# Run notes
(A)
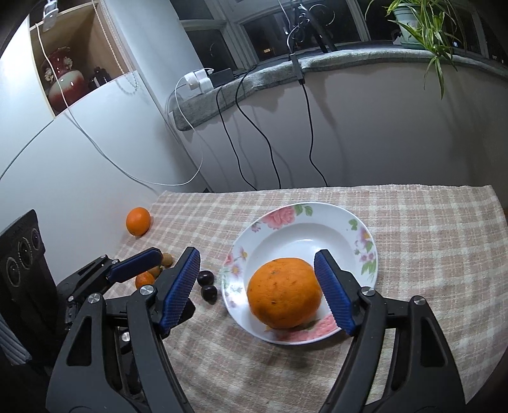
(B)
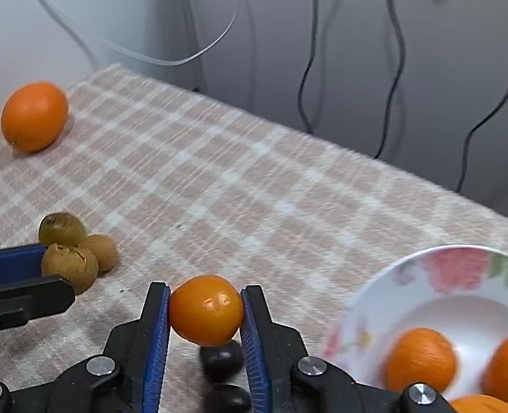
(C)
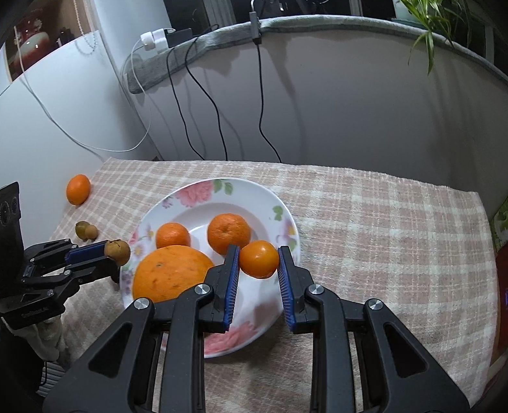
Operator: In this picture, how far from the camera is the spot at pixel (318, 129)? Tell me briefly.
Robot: The camera is 0.384 metres from the spot at pixel (318, 129).
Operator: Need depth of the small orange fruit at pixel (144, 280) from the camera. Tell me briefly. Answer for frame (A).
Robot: It's about 0.272 metres away.
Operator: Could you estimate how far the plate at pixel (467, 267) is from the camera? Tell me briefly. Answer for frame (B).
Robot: The camera is 0.185 metres from the plate at pixel (467, 267).
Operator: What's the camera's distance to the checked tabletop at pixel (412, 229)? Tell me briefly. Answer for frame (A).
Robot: Close to 0.192 metres.
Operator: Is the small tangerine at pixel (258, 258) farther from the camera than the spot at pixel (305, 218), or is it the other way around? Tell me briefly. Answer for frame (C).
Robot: The spot at pixel (305, 218) is farther.
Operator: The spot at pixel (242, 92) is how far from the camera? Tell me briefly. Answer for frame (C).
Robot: Estimated at 0.371 metres.
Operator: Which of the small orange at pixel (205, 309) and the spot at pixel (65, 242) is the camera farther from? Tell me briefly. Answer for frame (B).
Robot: My answer is the spot at pixel (65, 242).
